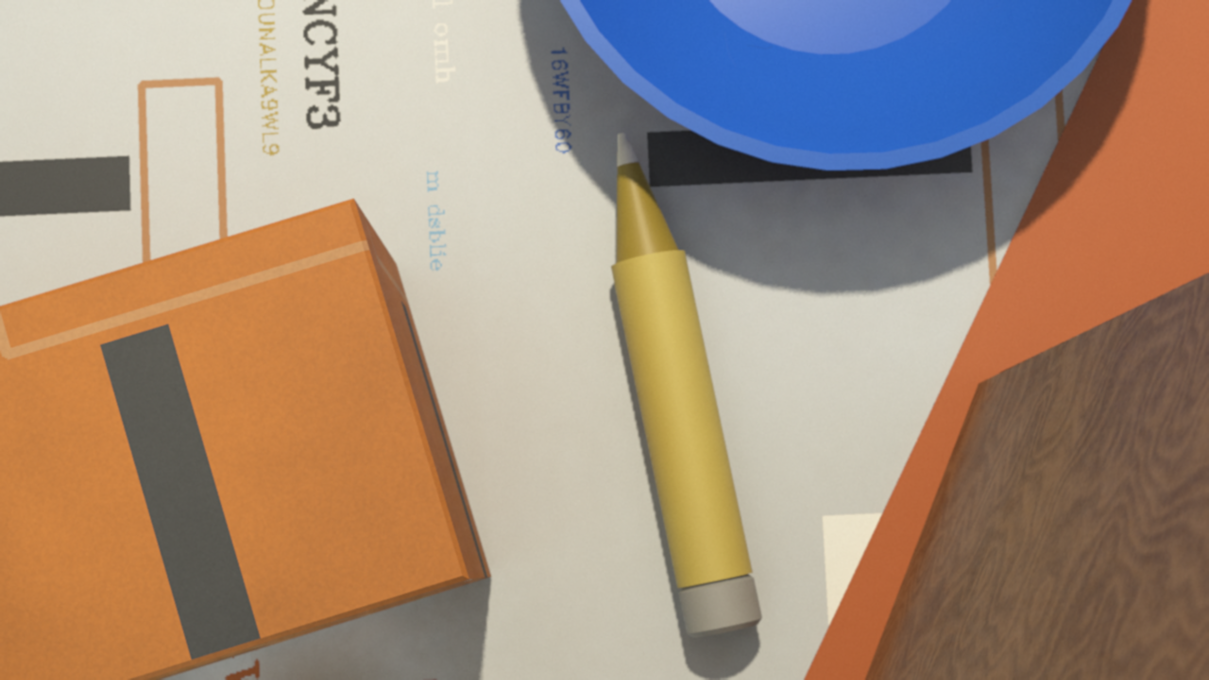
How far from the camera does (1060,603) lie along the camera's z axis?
28.9cm

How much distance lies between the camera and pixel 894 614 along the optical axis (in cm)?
43.3

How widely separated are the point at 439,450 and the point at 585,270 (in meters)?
0.069

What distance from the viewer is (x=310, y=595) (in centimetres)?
36.0

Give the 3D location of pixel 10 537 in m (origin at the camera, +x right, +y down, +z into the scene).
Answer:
(-0.092, 0.031, 0.361)

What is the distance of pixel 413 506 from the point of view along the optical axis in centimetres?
36.1

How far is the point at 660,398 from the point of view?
43.2cm

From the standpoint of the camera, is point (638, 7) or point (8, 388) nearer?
point (8, 388)

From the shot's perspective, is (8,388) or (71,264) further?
(71,264)

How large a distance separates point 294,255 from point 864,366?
129 mm

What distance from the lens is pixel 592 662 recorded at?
0.440 meters

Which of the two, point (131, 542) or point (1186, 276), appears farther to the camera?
point (1186, 276)

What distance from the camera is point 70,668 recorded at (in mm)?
359

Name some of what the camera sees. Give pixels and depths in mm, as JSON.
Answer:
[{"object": "marker", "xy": [680, 413], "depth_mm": 431}]

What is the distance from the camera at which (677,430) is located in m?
0.431

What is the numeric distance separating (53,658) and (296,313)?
65 mm

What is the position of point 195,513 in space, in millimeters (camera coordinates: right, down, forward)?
(-64, 27, 361)
